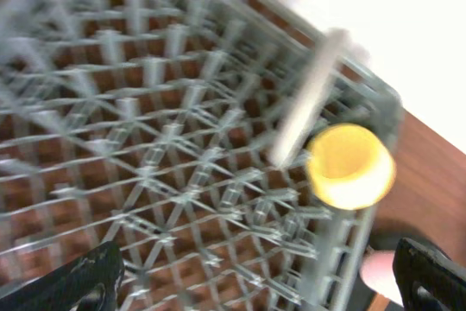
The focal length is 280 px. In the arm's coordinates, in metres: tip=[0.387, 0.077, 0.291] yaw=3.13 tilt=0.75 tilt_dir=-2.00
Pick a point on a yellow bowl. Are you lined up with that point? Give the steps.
Yellow bowl: at (350, 167)
Where the gripper would land if it went straight down: (177, 226)
Offset right in the picture ≈ 0.197 m
Offset up in the picture ≈ 0.076 m
Picture right, in the arm's axes = (cos(yaw), sin(yaw)) = (cos(3.13), sin(3.13)) = (-1.000, 0.012)
Picture up, in the arm's axes = (-sin(yaw), cos(yaw)) = (-0.012, -1.000)
Move = offset right · picture right + offset up · picture up = 0.197 · (-1.000, 0.012) + 0.076 · (-0.012, -1.000) = (-0.198, -0.074) m
New position = tip + move = (0.387, 0.077) + (-0.198, -0.074) = (0.189, 0.003) m
Length of the move = √((-0.198)² + (-0.074)²) = 0.211 m
Lined up (within 0.02 m)? 0.211 ≥ 0.02, so no
